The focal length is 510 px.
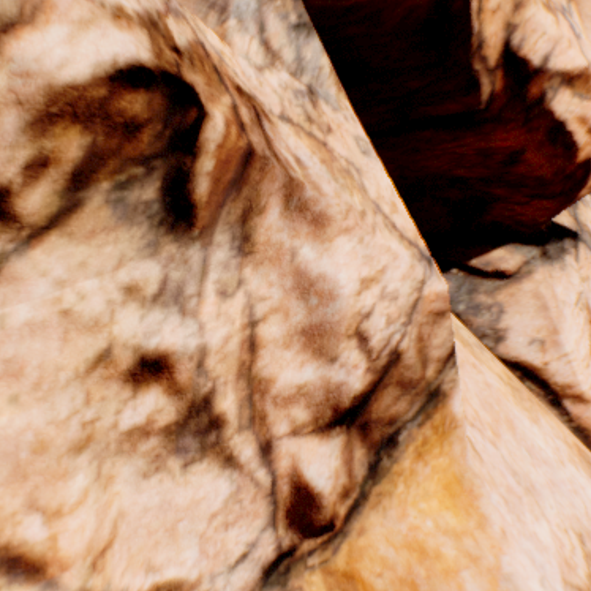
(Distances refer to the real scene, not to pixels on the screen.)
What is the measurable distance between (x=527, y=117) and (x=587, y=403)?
600 cm

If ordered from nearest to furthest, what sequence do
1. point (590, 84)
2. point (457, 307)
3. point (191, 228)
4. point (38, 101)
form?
point (38, 101) < point (191, 228) < point (590, 84) < point (457, 307)

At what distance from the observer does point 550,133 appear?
324 inches

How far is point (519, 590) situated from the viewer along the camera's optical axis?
5947 mm

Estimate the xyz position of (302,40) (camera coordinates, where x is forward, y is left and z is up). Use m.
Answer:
(5.63, -0.07, 2.93)

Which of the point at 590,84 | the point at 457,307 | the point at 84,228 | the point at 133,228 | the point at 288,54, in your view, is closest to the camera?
the point at 84,228

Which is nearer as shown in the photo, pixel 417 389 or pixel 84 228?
pixel 84 228

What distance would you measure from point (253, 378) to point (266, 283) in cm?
95

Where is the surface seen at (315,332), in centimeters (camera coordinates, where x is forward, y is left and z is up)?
(540, -17, -37)

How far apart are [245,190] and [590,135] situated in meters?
6.65

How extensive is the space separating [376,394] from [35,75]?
4758mm

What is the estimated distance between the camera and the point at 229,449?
5105mm

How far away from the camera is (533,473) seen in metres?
7.29

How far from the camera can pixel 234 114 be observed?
432 centimetres

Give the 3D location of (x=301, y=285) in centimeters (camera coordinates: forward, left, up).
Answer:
(518, -2, 12)

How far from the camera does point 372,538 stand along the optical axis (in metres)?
6.22

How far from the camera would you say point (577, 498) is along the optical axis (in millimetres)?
7484

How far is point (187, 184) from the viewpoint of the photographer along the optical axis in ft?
13.2

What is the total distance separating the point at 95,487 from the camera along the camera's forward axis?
4279 mm

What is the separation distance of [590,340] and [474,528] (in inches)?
246

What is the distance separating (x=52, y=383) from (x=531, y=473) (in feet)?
20.1

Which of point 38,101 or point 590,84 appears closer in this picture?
point 38,101

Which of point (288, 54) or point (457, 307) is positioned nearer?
point (288, 54)
